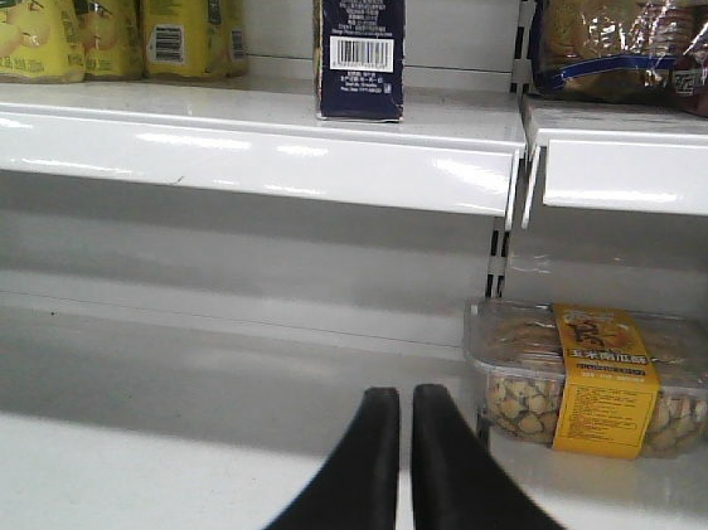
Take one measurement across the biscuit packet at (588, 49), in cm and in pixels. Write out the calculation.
True span ≈ 12.1 cm
Edges: (529, 49), (688, 49)
Apparent span = 688 − 529 = 159 px
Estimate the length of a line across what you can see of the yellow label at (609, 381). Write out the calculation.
True span ≈ 7.2 cm
Edges: (566, 381), (658, 381)
Apparent span = 658 − 566 = 92 px
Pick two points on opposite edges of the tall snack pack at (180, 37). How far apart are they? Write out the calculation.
True span ≈ 6.5 cm
Edges: (144, 37), (224, 37)
Apparent span = 224 − 144 = 80 px
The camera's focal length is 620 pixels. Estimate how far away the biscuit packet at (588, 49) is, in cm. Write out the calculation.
Distance from the camera = focal length × true span ÷ apparent span = 620 × 12.1 ÷ 159 = 47.2 cm
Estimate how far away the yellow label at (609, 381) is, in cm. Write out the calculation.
Distance from the camera = focal length × true span ÷ apparent span = 620 × 7.2 ÷ 92 = 48.5 cm
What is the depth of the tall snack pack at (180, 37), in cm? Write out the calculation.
Distance from the camera = focal length × true span ÷ apparent span = 620 × 6.5 ÷ 80 = 50.4 cm
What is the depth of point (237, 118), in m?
0.31
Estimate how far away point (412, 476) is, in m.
0.11
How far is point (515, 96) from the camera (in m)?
0.58
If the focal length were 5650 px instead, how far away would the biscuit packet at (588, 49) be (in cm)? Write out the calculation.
Distance from the camera = focal length × true span ÷ apparent span = 5650 × 12.1 ÷ 159 = 430.0 cm
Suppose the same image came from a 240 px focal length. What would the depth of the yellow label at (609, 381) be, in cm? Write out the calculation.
Distance from the camera = focal length × true span ÷ apparent span = 240 × 7.2 ÷ 92 = 18.8 cm
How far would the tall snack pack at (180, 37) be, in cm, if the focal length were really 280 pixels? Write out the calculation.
Distance from the camera = focal length × true span ÷ apparent span = 280 × 6.5 ÷ 80 = 22.8 cm
